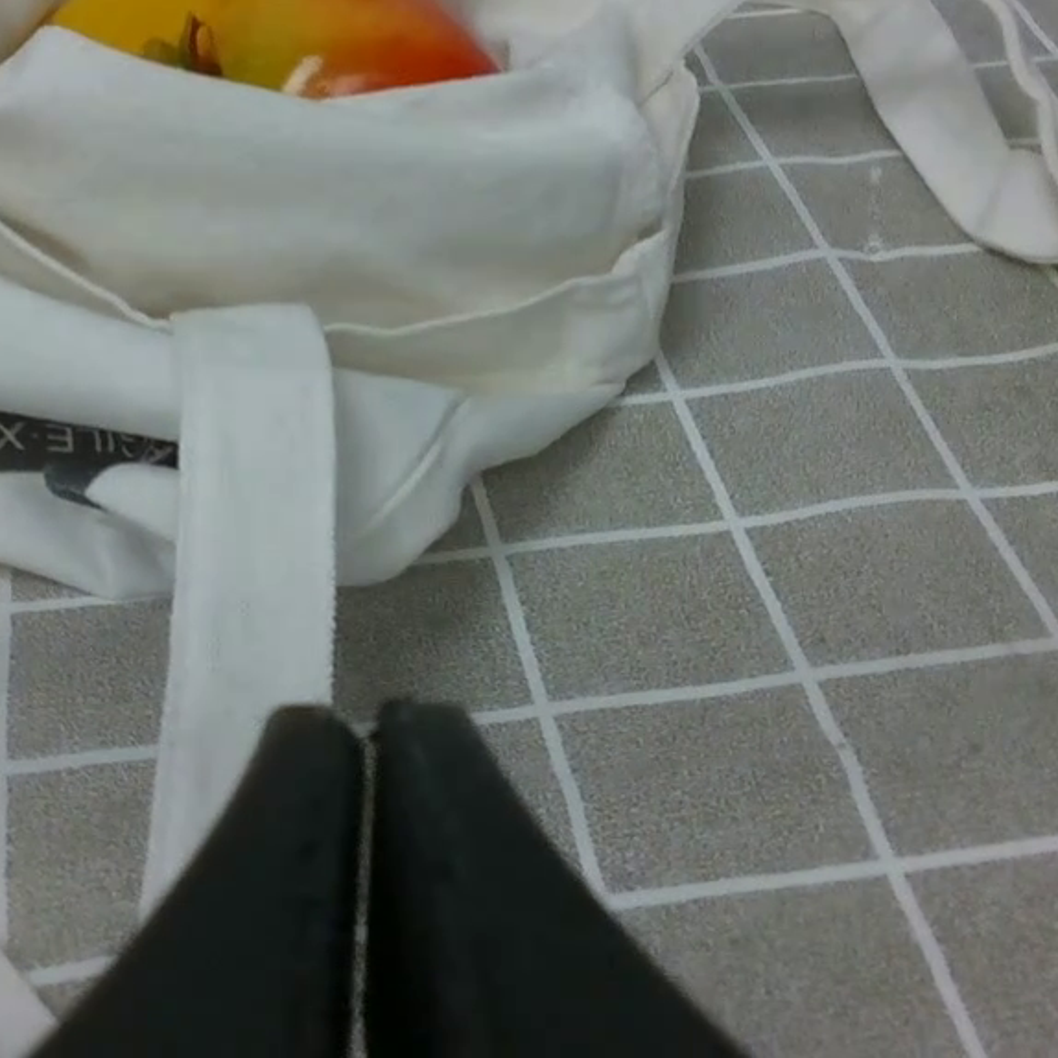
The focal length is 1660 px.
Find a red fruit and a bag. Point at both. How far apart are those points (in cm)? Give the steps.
Red fruit: pixel (336, 28), depth ≈ 33.6 cm
Bag: pixel (91, 314), depth ≈ 28.7 cm
Difference in the image plane ≈ 7.4 cm
Depth difference = 33.6 − 28.7 = 4.9 cm
Straight-line distance = √(difference in the image plane² + depth difference²) = √(7.4² + 4.9²) = 8.9 cm
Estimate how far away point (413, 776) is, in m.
0.102
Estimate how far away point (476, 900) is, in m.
0.087
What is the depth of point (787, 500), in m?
0.334
